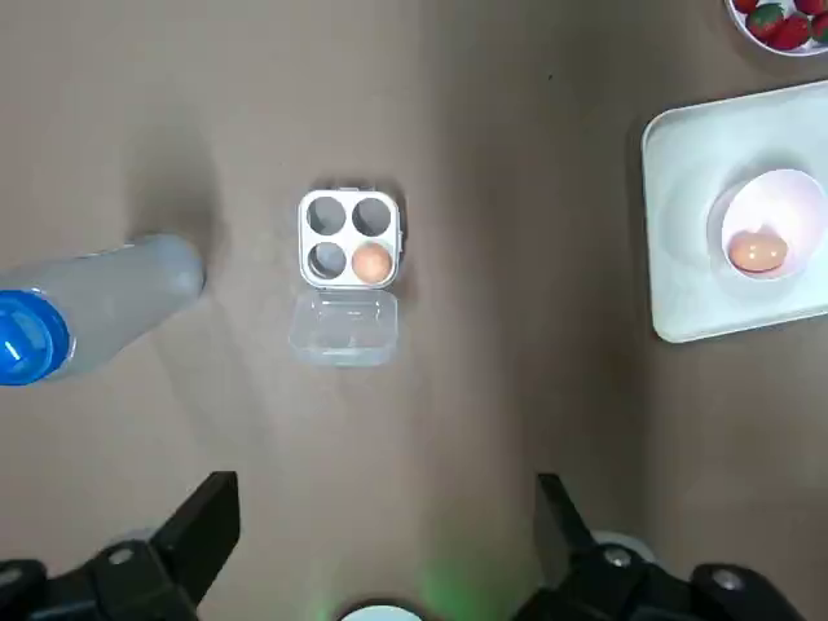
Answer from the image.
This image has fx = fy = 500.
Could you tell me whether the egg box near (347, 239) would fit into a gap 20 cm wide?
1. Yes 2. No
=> 1. Yes
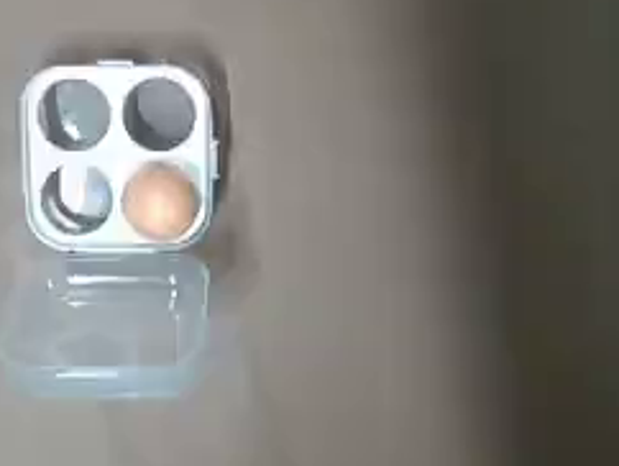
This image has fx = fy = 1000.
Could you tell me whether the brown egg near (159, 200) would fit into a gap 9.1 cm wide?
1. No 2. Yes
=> 2. Yes
